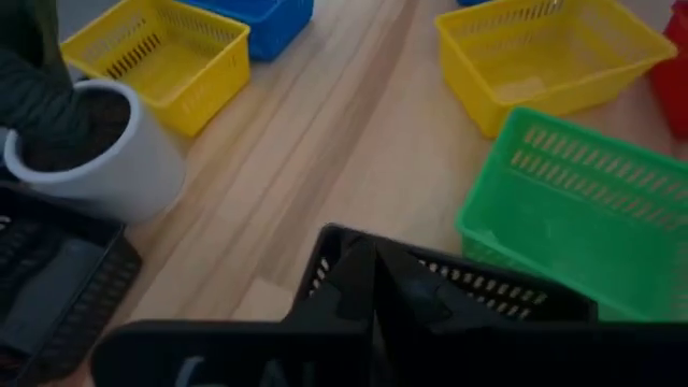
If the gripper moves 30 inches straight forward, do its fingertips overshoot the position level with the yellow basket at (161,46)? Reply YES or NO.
YES
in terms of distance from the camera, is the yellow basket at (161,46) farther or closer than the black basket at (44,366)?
farther
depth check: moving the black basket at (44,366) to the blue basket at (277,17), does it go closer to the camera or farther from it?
farther
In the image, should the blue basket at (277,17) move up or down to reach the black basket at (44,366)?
down
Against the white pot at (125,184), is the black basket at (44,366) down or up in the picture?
down
